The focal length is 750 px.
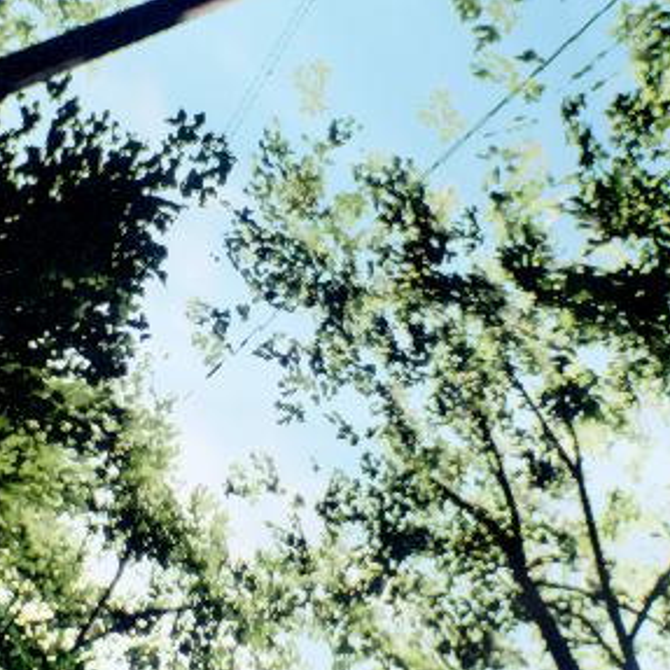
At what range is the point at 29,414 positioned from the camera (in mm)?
5451

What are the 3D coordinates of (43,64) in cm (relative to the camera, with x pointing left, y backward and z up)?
(175, -417, 161)

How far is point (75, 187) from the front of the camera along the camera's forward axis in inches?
244

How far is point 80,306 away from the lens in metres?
6.26

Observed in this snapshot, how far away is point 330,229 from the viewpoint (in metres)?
13.8

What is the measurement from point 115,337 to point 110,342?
62mm

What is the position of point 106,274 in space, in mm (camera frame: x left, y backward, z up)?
(2151, -6612, 570)

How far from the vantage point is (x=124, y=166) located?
635 cm

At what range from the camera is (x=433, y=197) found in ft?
36.9

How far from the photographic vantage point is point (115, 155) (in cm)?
636

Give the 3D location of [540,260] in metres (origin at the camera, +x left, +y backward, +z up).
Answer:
(-2.22, -9.11, 0.87)

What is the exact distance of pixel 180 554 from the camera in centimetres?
3919

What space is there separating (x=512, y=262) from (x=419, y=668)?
713 centimetres

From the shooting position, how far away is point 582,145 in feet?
23.0
